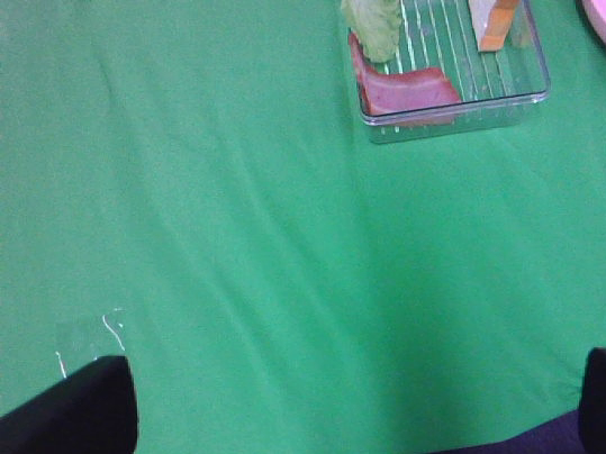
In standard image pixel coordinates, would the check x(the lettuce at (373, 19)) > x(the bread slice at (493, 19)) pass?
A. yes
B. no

B

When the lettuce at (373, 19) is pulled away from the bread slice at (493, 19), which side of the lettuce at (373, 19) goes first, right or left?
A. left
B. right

A

